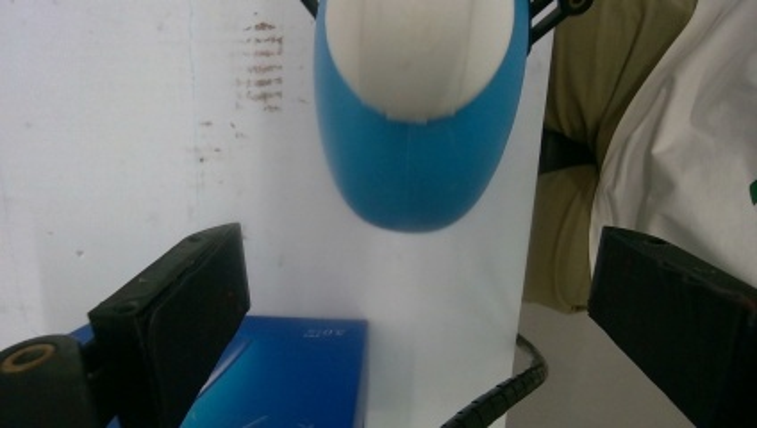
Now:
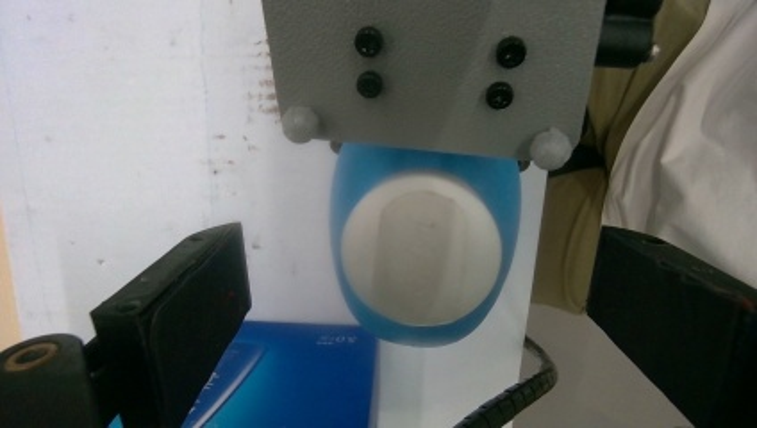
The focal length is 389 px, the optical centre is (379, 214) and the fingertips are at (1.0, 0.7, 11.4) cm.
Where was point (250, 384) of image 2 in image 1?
[231, 376]
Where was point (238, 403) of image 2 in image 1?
[218, 396]
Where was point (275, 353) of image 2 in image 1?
[259, 346]
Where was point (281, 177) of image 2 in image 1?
[269, 165]
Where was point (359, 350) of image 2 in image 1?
[348, 343]
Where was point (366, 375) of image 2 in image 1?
[355, 368]
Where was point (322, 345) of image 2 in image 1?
[309, 337]
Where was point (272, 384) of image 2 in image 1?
[255, 376]
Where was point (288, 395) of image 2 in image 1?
[271, 386]
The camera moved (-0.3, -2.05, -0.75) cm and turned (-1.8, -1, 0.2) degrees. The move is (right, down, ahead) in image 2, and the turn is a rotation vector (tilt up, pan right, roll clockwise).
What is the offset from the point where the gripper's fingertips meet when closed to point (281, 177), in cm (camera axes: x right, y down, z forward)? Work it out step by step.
Match in image 1: (269, 165)
Lens distortion: small
Corrected for the turn = (269, 165) rotated by (1.8, 1, -0.2) degrees = (276, 153)
Shift in y = 153 − 177 = -24 px
Pixels from centre = 153 − 214 = -61 px
Depth = (focal length × move down − pixels from centre × move ahead) ÷ shift = (389 × (-2.05) − (-61) × (-0.75)) ÷ (-24) = (-797.45 − 45.75) ÷ (-24) = -843.2 ÷ (-24) = 35.1 cm
Right of the camera = (x − centre x) × depth ÷ focal length = (281 − 379) × 35.1 ÷ 389 = -8.8 cm
Down from the camera = (y − centre y) × depth ÷ focal length = (177 − 214) × 35.1 ÷ 389 = -3.3 cm
From the fingertips = (right, down, depth) − fingertips = (-8.8, -3.3, 35.1) − (1.0, 0.7, 11.4) = (-9.8, -4.0, 23.7) cm
If I closed now, would that point be between the fingertips? no
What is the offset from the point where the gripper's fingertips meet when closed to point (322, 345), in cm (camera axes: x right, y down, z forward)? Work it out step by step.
Match in image 1: (309, 337)
Lens distortion: small
Corrected for the turn = (309, 337) rotated by (1.8, 1, -0.2) degrees = (317, 324)
Shift in y = 324 − 345 = -21 px
Pixels from centre = 324 − 214 = 110 px
Depth = (focal length × move down − pixels from centre × move ahead) ÷ shift = (389 × (-2.05) − 110 × (-0.75)) ÷ (-21) = (-797.45 − (-82.5)) ÷ (-21) = -714.95 ÷ (-21) = 34.0 cm
Right of the camera = (x − centre x) × depth ÷ focal length = (322 − 379) × 34.0 ÷ 389 = -5.0 cm
Down from the camera = (y − centre y) × depth ÷ focal length = (345 − 214) × 34.0 ÷ 389 = 11.4 cm
From the fingertips = (right, down, depth) − fingertips = (-5.0, 11.4, 34.0) − (1.0, 0.7, 11.4) = (-6.0, 10.7, 22.6) cm
If I closed now, would that point be between the fingertips? no
